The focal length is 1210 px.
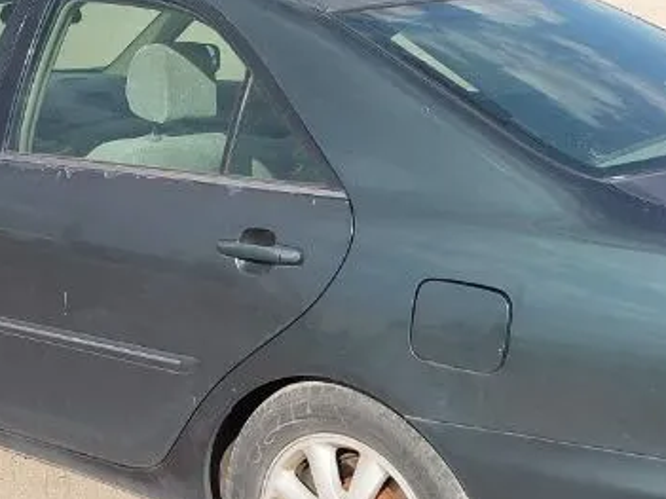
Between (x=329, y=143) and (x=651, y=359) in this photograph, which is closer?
(x=651, y=359)

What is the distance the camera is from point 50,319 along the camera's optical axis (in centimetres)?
312

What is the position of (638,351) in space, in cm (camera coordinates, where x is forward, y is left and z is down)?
(228, -57, 19)

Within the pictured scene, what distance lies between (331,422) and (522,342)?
505 mm

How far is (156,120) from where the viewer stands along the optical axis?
3.27 m

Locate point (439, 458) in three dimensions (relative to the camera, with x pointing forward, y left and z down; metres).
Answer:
(2.54, -0.22, 0.44)

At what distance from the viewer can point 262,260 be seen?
8.89ft

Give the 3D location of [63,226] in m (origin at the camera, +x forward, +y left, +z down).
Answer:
(3.07, 0.68, -0.06)

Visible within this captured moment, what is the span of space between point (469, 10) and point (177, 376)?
1246 millimetres

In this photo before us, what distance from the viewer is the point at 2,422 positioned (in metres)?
3.35

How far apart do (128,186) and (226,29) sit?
460 millimetres

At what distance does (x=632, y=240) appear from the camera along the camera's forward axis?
2331 millimetres

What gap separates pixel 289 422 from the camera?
2735 millimetres

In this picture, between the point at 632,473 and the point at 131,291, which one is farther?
the point at 131,291

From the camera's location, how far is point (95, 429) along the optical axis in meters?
3.13

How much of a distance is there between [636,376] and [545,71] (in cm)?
98

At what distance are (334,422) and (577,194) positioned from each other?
28.4 inches

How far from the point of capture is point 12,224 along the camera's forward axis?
10.4 ft

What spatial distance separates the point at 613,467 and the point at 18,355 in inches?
64.7

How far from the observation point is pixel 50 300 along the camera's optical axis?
311 cm

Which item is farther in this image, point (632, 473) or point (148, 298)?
point (148, 298)
